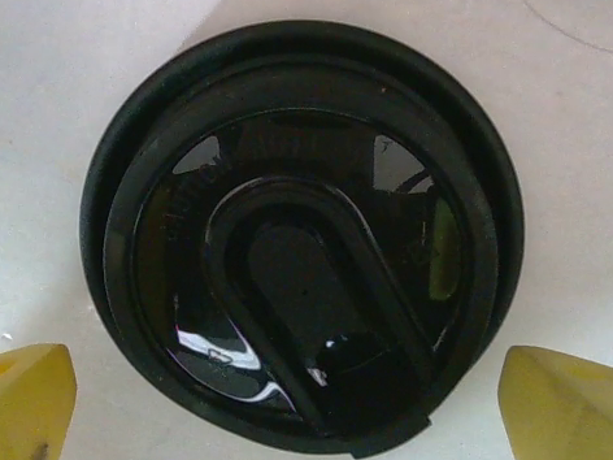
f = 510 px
Looking at the wrist camera feed, what's the up/down separation between the flat round black lid at <303, 234> and the gripper's pointing line? 0.025 m up.
How far in front of the end effector tip, along its axis, is the flat round black lid at <303, 234>? 0.007 m.
